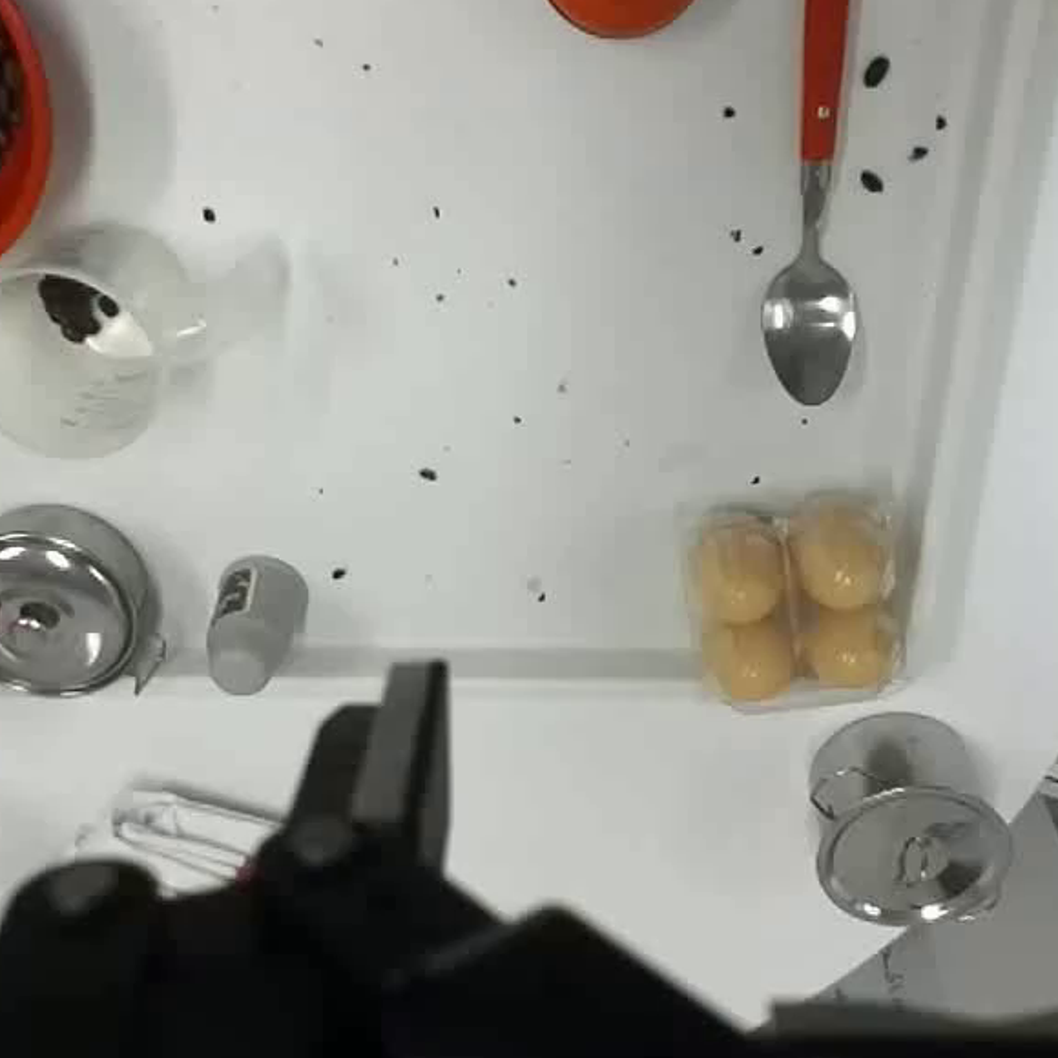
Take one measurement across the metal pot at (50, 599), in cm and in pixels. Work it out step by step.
True span ≈ 9.3 cm
Edges: (42, 506), (56, 696)
Span in pixels = √((56 - 42)² + (696 - 506)²) = 191 px
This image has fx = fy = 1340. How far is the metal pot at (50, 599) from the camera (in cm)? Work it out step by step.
Distance = focal length × true span / span in pixels = 1340 × 9.3 / 191 = 65.2 cm
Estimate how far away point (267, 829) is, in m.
0.752
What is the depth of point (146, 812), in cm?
75.7
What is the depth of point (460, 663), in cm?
71.0
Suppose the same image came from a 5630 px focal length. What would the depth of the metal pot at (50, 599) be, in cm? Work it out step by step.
Distance = focal length × true span / span in pixels = 5630 × 9.3 / 191 = 274.1 cm
